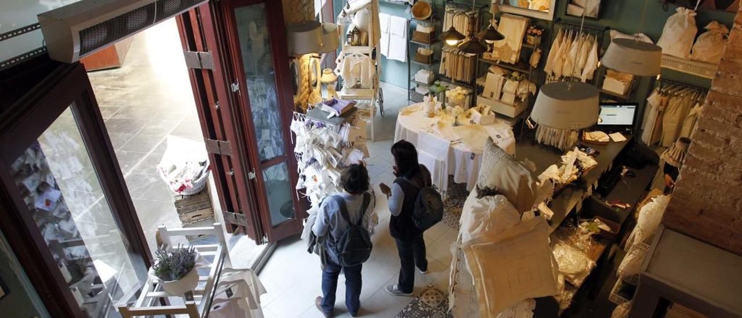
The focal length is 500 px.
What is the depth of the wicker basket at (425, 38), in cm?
800.0
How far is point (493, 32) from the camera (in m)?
5.605
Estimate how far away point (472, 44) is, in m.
5.418
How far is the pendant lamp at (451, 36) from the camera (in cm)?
577.0
